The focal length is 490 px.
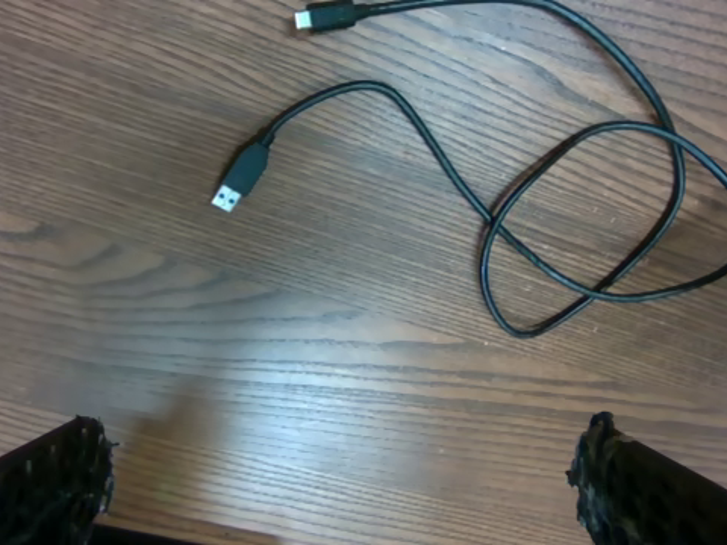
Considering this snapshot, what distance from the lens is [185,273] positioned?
0.278 metres

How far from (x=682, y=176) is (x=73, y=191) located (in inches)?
13.15

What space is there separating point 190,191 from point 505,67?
178 millimetres

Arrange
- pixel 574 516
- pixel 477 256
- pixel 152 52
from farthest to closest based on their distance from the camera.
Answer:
pixel 574 516, pixel 477 256, pixel 152 52

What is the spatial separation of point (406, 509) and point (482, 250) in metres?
0.197

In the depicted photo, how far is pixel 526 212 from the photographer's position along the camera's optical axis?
28.1 centimetres

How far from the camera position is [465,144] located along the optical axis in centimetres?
26.6

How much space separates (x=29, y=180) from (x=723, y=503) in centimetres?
30.4

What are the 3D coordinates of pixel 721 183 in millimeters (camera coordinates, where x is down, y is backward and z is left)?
(-50, -283, -204)

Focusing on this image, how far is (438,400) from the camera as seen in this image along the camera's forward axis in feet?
1.045

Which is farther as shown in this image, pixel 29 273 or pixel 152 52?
pixel 29 273

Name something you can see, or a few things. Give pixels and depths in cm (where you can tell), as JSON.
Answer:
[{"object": "smaller plug", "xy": [323, 18]}, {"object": "thin black cable", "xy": [491, 227]}, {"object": "flat USB plug", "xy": [230, 193], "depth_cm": 25.7}]

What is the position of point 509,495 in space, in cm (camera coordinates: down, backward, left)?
(15.8, -34.9, -10.3)

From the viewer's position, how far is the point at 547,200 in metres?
0.280

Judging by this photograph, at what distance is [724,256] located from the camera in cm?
29.9

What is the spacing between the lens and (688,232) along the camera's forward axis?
29.2cm

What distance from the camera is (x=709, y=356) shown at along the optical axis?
1.056ft

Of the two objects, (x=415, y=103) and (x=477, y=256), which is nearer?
(x=415, y=103)
